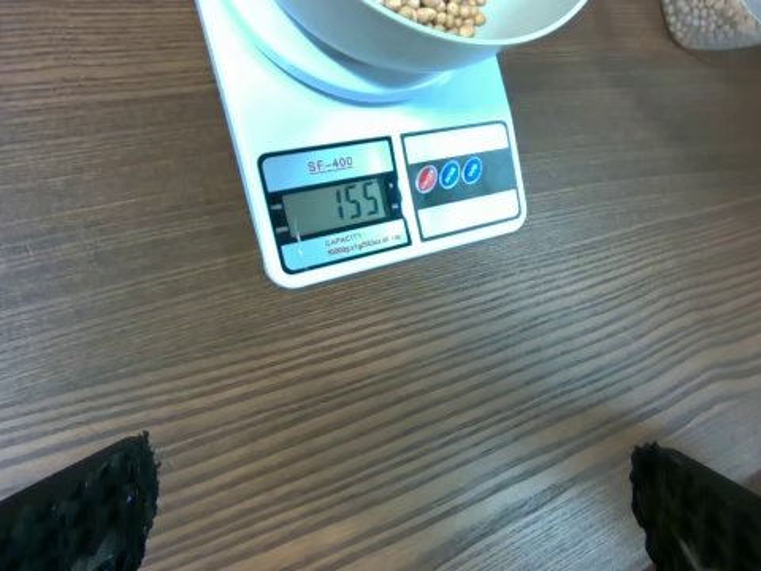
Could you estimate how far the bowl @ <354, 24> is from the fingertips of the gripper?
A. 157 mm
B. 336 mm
A. 157 mm

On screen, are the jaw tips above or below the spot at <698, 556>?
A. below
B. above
B. above

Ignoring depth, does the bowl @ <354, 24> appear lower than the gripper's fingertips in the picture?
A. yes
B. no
B. no

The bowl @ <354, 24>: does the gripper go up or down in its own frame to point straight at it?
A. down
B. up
B. up

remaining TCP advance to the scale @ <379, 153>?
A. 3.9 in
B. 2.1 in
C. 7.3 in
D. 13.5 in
C. 7.3 in

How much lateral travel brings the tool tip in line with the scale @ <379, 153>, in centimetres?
left: 1.4 cm

